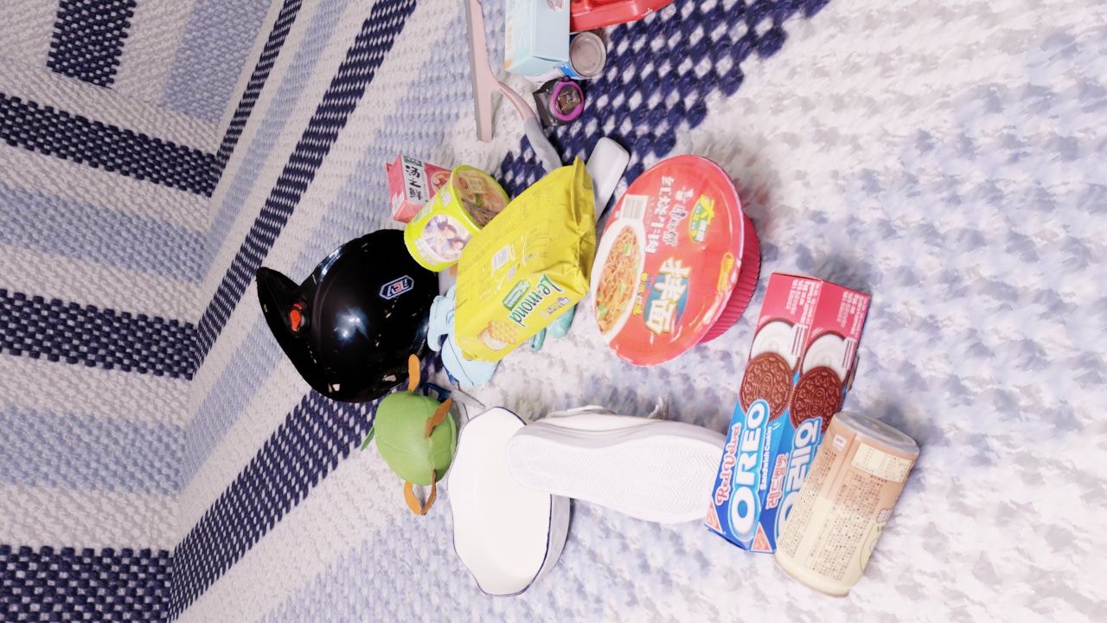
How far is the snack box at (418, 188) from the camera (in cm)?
117.3
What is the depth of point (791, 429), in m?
0.571
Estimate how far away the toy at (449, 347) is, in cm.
104.6
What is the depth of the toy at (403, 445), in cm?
108.3
